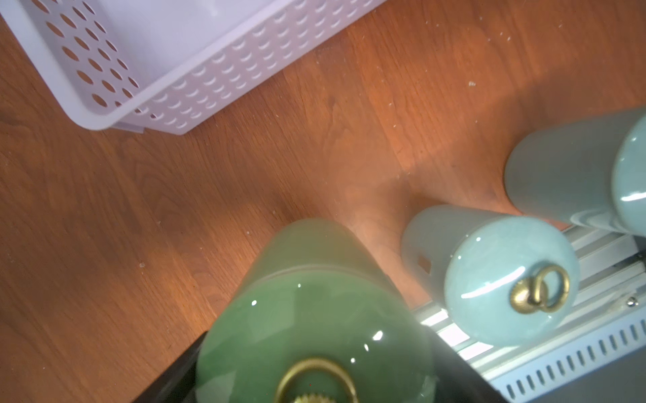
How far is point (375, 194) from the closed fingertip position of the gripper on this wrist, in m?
0.146

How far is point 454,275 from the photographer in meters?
0.136

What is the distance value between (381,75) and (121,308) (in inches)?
13.00

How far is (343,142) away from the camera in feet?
0.691

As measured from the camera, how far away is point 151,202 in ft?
0.711

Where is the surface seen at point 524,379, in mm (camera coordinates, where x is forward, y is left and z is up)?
(236, -216, -169)

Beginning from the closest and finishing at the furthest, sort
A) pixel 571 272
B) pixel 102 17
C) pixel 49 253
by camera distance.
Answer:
pixel 571 272, pixel 102 17, pixel 49 253

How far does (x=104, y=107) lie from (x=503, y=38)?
1.026 ft

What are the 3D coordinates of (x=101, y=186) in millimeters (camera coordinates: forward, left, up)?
(215, 206, 18)

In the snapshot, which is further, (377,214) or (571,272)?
(377,214)

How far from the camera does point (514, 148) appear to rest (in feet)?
0.689

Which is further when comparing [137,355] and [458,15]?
[137,355]

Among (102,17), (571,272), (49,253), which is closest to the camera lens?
(571,272)

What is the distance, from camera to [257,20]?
0.400ft

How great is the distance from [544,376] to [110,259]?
45.8 cm

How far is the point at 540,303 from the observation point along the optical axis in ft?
0.395

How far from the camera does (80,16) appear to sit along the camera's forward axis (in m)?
0.169

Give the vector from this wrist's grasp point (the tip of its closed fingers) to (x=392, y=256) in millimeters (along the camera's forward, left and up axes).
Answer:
(128, -73, 5)

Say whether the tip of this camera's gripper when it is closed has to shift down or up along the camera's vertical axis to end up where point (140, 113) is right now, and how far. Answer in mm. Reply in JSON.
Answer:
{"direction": "up", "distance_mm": 104}

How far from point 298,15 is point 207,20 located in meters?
0.112

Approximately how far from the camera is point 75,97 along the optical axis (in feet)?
0.420

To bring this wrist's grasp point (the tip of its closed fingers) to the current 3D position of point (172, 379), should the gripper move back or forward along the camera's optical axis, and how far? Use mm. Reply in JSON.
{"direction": "back", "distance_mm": 33}

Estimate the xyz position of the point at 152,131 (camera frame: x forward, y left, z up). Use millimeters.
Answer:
(210, 154, 66)

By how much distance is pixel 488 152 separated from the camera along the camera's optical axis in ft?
0.694

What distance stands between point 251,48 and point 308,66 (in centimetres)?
7.4

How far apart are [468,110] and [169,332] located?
355 millimetres

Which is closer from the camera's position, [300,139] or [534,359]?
[300,139]
